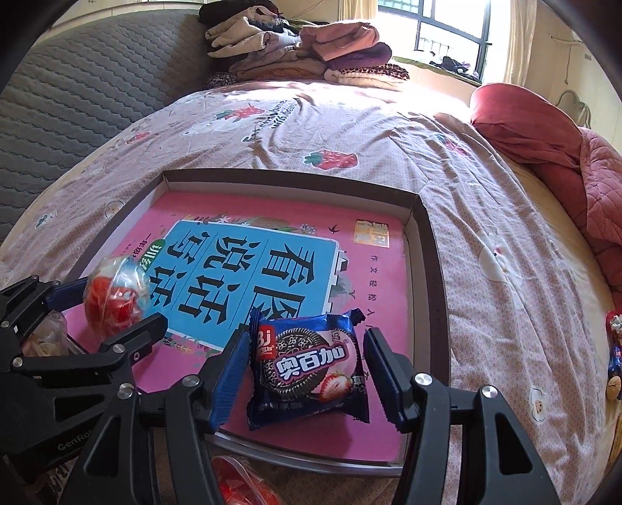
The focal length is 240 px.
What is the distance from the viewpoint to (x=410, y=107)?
1.668 ft

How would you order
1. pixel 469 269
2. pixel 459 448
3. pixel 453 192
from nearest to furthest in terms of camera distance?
pixel 459 448, pixel 469 269, pixel 453 192

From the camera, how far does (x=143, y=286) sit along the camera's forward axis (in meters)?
0.137

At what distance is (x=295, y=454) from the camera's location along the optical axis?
0.101 m

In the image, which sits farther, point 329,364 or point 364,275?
point 364,275

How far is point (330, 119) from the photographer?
0.393 m

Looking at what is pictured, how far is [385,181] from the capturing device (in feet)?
0.892

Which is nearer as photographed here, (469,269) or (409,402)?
(409,402)

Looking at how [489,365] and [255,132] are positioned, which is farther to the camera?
[255,132]

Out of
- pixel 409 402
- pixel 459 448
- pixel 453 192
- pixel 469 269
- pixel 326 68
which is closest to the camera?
pixel 409 402

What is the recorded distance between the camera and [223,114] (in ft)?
1.401

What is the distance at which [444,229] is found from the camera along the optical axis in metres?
0.220

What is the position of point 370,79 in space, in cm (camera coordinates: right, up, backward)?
(26.6, 82.6, -75.3)

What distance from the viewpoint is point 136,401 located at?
5.9cm

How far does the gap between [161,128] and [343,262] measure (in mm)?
556

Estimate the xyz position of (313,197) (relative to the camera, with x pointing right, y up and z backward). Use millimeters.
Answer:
(4, 74, -231)

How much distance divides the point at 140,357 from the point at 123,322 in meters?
0.035

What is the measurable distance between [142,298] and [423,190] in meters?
0.313

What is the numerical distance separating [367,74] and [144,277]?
1109 mm

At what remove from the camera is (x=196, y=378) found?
0.074 m

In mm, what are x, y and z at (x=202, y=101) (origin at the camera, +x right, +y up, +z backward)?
(-323, 518, -534)

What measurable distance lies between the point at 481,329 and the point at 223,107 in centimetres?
65.6

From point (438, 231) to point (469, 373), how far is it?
0.480ft
